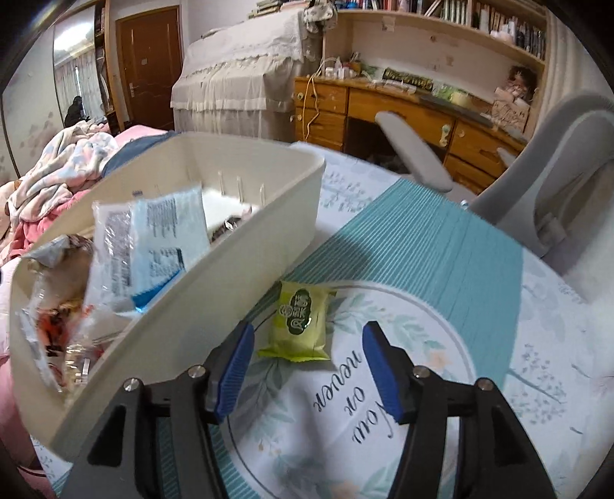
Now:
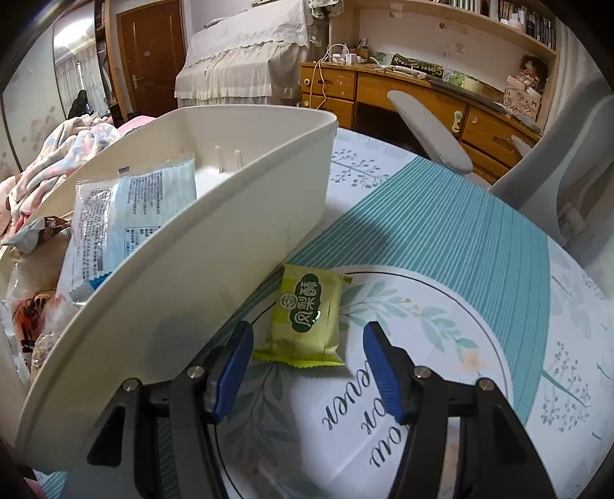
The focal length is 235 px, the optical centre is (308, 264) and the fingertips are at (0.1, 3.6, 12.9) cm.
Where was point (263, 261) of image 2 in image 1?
[265, 280]
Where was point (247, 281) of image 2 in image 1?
[252, 296]
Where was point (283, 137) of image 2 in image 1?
[280, 175]
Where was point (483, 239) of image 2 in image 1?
[456, 254]
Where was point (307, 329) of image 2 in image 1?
[300, 332]
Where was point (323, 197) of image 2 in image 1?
[314, 222]
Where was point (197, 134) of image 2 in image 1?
[200, 159]
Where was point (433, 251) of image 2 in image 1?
[408, 267]
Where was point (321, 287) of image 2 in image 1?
[311, 299]
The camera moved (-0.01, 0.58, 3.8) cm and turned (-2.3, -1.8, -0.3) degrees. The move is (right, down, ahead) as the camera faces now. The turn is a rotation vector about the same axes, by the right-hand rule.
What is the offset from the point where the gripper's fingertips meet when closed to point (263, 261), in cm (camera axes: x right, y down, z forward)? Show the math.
In image 1: (265, 280)
Lens distortion: too large to triangulate
Estimated depth ≈ 14.4 cm
Right of the camera = (x - centre x) * depth / focal length = (263 - 308) * 14.4 / 235 = -2.8 cm
Down from the camera = (y - centre y) * depth / focal length = (261 - 264) * 14.4 / 235 = -0.2 cm
From the fingertips = (right, down, depth) - fingertips = (-2.8, -0.2, 14.4) - (0.1, 3.6, 12.9) = (-2.9, -3.8, 1.5) cm
Between the fingers? no
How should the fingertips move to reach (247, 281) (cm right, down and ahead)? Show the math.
In image 1: (252, 296)
Lens distortion: small
Corrected for the turn = (252, 296) rotated by (2.3, 1.8, 0.3) degrees = (260, 286)
Disparity in x = 260 - 247 = 13 px
Pixels from centre = 260 - 308 = -48 px
Depth = (focal length * move right - pixels from centre * move ahead) / disparity = (235 * (-0.01) - (-48) * 3.8) / 13 = (-2.35 - (-182.4)) / 13 = 180.05 / 13 = 13.9 cm
Right of the camera ≈ -3.7 cm
Down from the camera ≈ 1.1 cm
From the fingertips = (right, down, depth) - fingertips = (-3.7, 1.1, 13.9) - (0.1, 3.6, 12.9) = (-3.8, -2.5, 1.0) cm
Between the fingers? no
